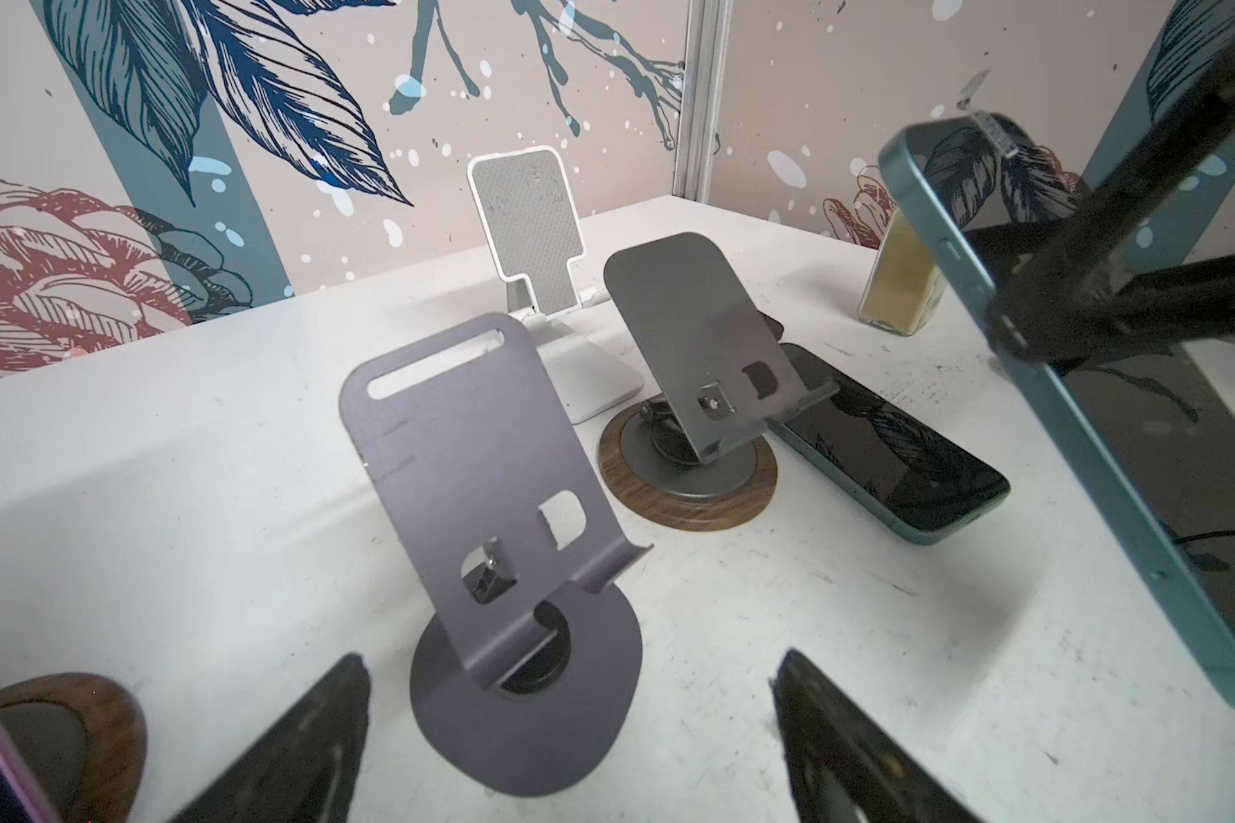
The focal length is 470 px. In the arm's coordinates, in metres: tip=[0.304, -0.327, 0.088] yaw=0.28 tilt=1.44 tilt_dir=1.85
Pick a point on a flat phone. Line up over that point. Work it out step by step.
Flat phone: at (890, 444)
Spot straight below the gripper: (572, 818)
Error right in the image ≈ 0.173 m
Error up in the image ≈ 0.147 m
Image right, in the arm's axes = (cos(yaw), sin(yaw)) = (cos(0.28), sin(0.28)) = (0.961, 0.276)
Image up, in the arm's axes = (-sin(yaw), cos(yaw)) = (-0.276, 0.961)
Move = error right × image right + error up × image up = 0.173 × (0.961, 0.276) + 0.147 × (-0.276, 0.961) = (0.126, 0.189) m
Target = tip + move = (0.304, -0.327) + (0.126, 0.189) = (0.430, -0.138) m
Length of the move = √(0.126² + 0.189²) = 0.227 m
Lined up already (within 0.02 m)? 0.227 ≥ 0.02, so no
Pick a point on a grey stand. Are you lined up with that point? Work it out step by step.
Grey stand: at (689, 338)
Spot straight below the gripper: (572, 818)
Error right in the image ≈ 0.054 m
Error up in the image ≈ 0.137 m
Image right, in the arm's axes = (cos(yaw), sin(yaw)) = (cos(0.28), sin(0.28)) = (0.961, 0.276)
Image up, in the arm's axes = (-sin(yaw), cos(yaw)) = (-0.276, 0.961)
Move = error right × image right + error up × image up = 0.054 × (0.961, 0.276) + 0.137 × (-0.276, 0.961) = (0.014, 0.147) m
Target = tip + move = (0.304, -0.327) + (0.014, 0.147) = (0.318, -0.180) m
Length of the move = √(0.014² + 0.147²) = 0.148 m
Lined up (within 0.02 m)? 0.148 ≥ 0.02, so no
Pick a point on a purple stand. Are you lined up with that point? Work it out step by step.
Purple stand: at (480, 468)
Spot straight below the gripper: (572, 818)
Error right in the image ≈ -0.025 m
Error up in the image ≈ 0.050 m
Image right, in the arm's axes = (cos(yaw), sin(yaw)) = (cos(0.28), sin(0.28)) = (0.961, 0.276)
Image up, in the arm's axes = (-sin(yaw), cos(yaw)) = (-0.276, 0.961)
Move = error right × image right + error up × image up = -0.025 × (0.961, 0.276) + 0.050 × (-0.276, 0.961) = (-0.038, 0.041) m
Target = tip + move = (0.304, -0.327) + (-0.038, 0.041) = (0.266, -0.286) m
Length of the move = √((-0.038)² + 0.041²) = 0.056 m
Lined up (within 0.02 m)? 0.056 ≥ 0.02, so no
